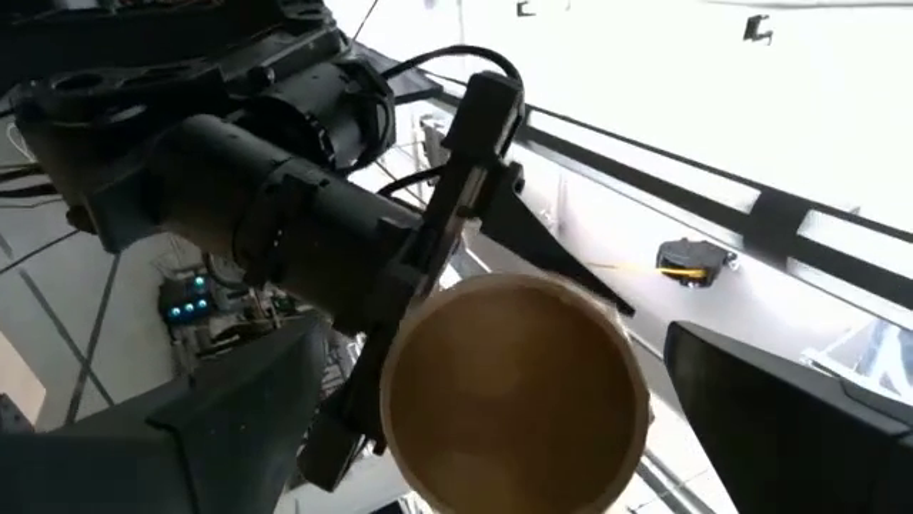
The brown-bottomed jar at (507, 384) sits 0.4 in from the gripper's fingertips.
